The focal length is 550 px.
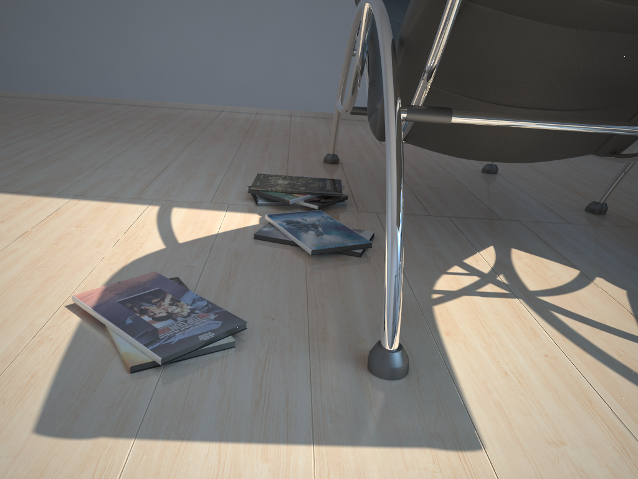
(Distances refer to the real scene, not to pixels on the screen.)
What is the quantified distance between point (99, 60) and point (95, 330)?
3.34 m

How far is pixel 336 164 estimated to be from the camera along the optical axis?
2.56m

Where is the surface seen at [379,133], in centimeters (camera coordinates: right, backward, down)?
(16, -148, -29)

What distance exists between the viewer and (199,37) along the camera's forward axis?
3.82 metres

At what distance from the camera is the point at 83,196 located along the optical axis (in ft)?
5.97

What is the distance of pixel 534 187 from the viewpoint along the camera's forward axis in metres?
2.42

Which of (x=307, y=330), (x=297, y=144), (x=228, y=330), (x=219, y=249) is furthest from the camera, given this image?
(x=297, y=144)

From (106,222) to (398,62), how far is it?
37.2 inches

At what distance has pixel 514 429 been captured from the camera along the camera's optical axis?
2.79ft

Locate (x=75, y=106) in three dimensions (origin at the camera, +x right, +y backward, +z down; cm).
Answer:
(-163, -369, -88)

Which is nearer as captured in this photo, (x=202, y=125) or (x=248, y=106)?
(x=202, y=125)

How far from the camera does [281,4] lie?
3775mm

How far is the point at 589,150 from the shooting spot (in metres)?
1.52

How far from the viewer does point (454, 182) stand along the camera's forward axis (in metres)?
2.40

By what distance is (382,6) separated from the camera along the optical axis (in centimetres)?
129

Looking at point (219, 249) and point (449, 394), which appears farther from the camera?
point (219, 249)

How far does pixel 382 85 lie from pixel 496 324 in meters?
0.82

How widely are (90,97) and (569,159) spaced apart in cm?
320

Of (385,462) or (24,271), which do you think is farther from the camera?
(24,271)

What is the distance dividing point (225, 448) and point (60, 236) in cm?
94

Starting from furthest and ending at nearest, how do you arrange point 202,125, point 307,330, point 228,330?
point 202,125
point 307,330
point 228,330

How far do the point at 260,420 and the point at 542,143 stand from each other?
1054 millimetres

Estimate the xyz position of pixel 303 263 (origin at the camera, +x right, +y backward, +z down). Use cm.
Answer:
(-4, -142, 6)
